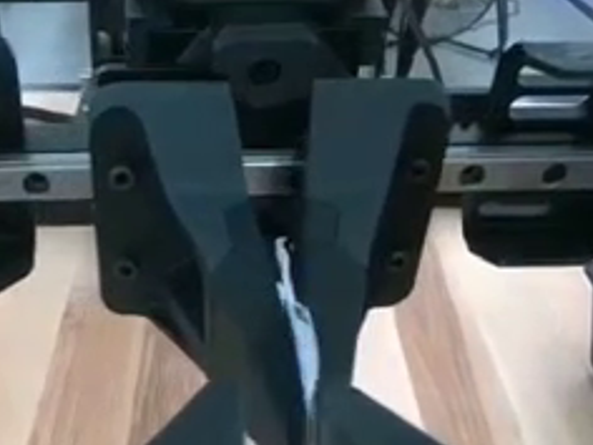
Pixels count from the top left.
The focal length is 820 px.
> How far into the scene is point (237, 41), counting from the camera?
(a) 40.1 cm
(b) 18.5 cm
(b)
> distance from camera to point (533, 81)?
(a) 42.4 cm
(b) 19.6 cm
(b)
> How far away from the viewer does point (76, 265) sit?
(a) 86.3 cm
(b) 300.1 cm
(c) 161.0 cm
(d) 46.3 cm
(d)
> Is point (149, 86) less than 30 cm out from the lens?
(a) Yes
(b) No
(a)
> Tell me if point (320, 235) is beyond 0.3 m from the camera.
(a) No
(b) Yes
(a)
